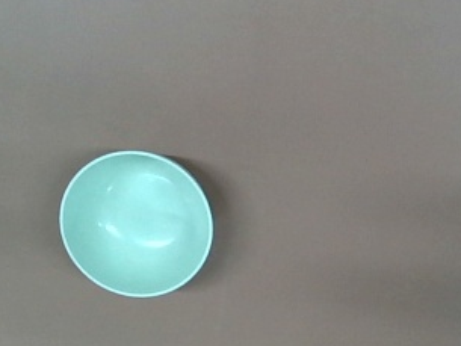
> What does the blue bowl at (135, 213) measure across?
13.4 cm
